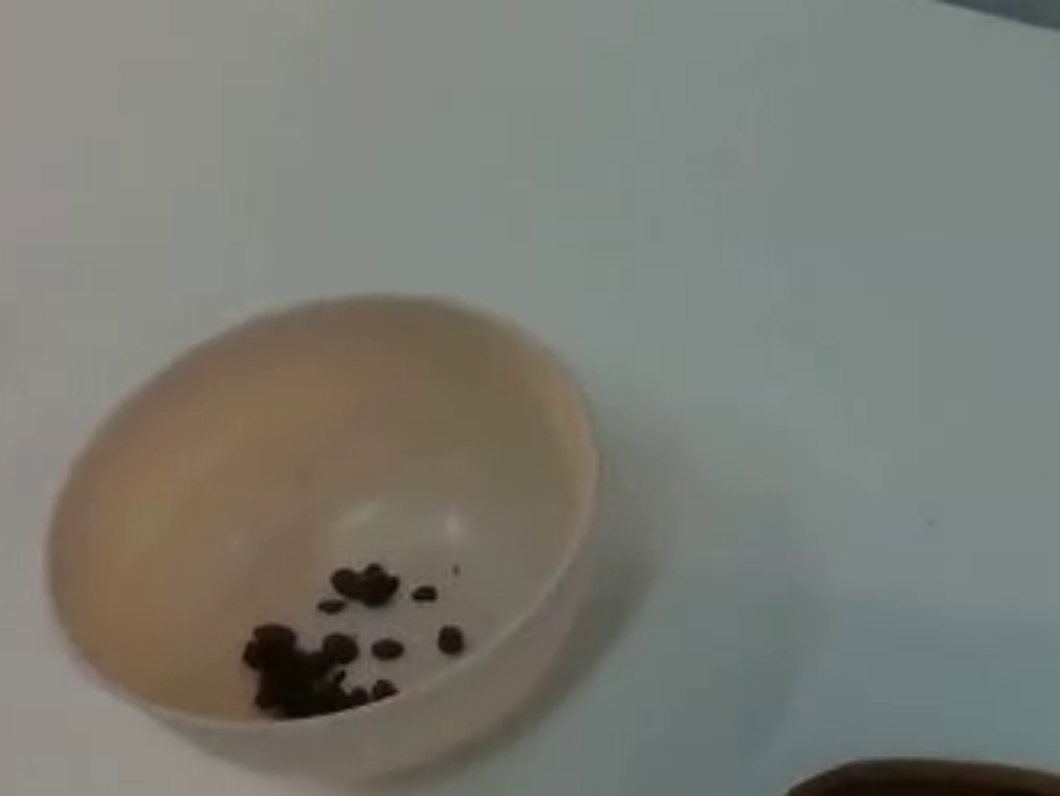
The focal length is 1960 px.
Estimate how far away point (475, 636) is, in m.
0.556
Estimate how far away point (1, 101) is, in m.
0.738
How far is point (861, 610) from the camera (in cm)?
55.1
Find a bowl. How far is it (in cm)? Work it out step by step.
Position in the image: (397, 433)
Opposite edges: (59, 498), (587, 564)
Apparent size = √((587 - 59)² + (564 - 498)²) = 532 px
Real size ≈ 14.4 cm
Depth = focal length · real size / apparent size = 1960 · 14.4 / 532 = 53.1 cm
